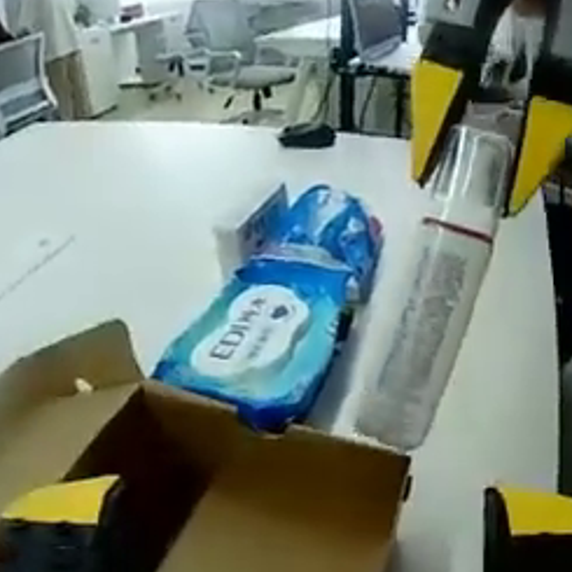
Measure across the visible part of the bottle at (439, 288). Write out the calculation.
Physical span ≈ 2.7 cm
Endpoints: (404, 276), (475, 300)
Span in the image = √((475 - 404)² + (300 - 276)²) = 75 px
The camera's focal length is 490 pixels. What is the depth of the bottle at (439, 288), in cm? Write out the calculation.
Depth = focal length · physical span / span in the image = 490 · 2.7 / 75 = 17.6 cm
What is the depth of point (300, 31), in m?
2.272
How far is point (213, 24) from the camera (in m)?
3.505
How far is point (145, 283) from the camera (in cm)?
49.8
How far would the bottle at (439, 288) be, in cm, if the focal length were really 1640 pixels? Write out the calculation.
Depth = focal length · physical span / span in the image = 1640 · 2.7 / 75 = 59.0 cm
